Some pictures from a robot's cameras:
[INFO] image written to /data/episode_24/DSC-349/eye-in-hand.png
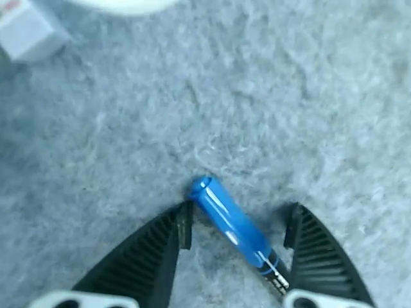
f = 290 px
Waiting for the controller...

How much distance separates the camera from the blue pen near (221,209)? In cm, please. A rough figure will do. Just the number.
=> 11
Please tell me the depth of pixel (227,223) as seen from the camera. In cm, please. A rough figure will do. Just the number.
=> 11
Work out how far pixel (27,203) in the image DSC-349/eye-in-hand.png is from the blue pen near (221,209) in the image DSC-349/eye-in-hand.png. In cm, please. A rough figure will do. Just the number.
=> 7
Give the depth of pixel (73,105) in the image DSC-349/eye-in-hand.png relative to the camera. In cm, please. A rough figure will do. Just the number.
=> 10
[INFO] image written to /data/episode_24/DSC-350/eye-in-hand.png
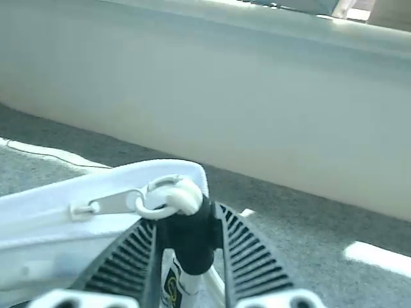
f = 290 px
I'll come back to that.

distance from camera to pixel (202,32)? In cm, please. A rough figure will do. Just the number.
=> 45
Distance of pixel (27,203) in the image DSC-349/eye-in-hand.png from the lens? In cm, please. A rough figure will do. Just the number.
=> 11
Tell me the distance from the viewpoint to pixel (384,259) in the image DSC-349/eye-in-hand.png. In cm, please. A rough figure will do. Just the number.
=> 13
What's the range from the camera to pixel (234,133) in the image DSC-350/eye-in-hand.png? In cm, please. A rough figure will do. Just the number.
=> 51
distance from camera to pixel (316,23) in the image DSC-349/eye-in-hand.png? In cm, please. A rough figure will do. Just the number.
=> 10
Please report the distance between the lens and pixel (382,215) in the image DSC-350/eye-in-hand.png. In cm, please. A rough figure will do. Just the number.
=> 48
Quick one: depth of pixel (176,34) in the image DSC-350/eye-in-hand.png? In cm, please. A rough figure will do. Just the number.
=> 47
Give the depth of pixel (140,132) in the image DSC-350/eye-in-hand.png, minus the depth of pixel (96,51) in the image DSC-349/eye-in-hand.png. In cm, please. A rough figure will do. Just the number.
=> 47
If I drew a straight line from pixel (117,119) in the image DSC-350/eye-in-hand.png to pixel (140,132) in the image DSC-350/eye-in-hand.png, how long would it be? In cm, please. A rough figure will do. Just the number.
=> 5
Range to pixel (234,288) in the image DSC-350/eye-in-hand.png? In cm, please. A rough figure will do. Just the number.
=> 8
